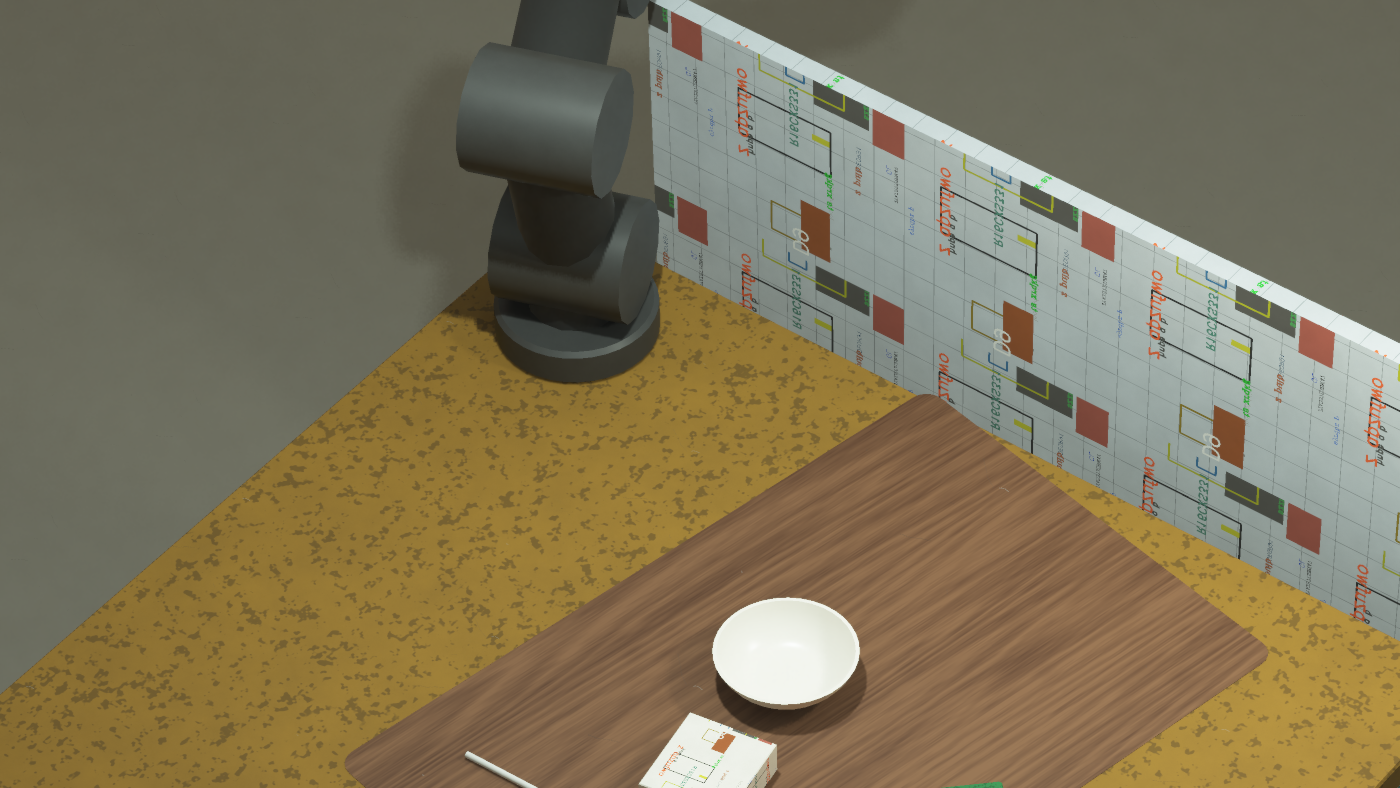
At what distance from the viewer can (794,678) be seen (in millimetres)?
4670

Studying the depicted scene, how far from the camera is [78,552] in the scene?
593.1 centimetres

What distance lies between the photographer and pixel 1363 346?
15.565 feet

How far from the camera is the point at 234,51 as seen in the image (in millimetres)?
6480

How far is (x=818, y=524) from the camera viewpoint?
479.8cm

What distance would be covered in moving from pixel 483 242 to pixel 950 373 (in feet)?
4.04

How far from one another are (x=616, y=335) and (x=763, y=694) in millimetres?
400

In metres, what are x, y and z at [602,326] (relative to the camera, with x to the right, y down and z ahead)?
(-0.081, -0.056, 4.922)

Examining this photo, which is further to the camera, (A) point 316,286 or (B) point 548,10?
(A) point 316,286

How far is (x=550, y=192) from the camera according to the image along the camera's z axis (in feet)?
15.63

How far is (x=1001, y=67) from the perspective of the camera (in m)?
6.43

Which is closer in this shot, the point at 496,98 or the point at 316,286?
the point at 496,98

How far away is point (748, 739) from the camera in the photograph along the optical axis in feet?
15.06

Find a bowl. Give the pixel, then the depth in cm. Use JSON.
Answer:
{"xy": [786, 652], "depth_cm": 469.0}

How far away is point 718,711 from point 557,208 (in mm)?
440

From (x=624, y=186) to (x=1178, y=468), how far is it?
56.51 inches

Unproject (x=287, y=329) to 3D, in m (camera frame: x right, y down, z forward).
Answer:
(-0.428, -0.067, 6.159)

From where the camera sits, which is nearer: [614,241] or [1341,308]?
[614,241]
